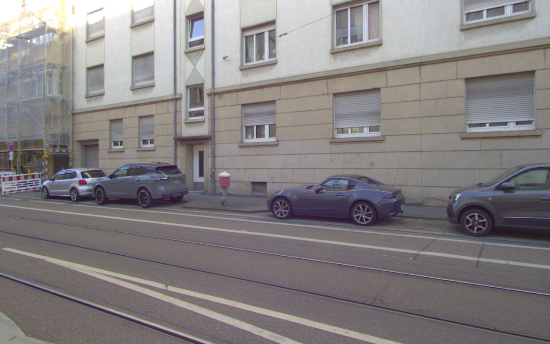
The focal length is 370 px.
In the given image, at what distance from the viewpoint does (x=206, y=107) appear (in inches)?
781

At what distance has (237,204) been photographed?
13.6 m

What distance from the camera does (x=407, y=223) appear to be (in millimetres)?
10112

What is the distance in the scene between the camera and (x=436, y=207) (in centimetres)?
1226

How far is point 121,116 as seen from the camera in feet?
64.5

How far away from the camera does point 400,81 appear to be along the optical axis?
41.7 feet

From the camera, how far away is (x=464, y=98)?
38.9 ft

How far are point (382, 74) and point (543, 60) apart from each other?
14.1ft

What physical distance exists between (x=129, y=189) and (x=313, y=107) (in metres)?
7.61

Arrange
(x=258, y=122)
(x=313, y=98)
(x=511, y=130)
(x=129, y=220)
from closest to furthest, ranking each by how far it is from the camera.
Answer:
(x=129, y=220), (x=511, y=130), (x=313, y=98), (x=258, y=122)

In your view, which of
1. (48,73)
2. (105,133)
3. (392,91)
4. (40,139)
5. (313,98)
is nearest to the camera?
(392,91)

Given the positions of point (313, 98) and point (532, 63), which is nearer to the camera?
point (532, 63)

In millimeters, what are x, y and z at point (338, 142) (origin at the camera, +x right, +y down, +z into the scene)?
(2277, -1049, 13721)

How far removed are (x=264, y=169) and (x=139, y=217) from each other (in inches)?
233

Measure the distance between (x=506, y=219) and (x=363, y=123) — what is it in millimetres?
6216

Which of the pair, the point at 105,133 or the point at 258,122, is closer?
the point at 258,122

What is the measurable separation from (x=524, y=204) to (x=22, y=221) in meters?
12.1

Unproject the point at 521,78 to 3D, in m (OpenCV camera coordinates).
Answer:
(7.07, -2.64, 11.31)

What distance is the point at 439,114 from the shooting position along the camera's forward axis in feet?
39.9

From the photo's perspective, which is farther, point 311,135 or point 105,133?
point 105,133

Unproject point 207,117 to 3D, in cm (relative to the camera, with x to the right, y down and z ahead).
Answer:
(-311, -243, 1680)

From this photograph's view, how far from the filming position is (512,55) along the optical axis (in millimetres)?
11219

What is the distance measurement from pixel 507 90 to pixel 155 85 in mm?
14750
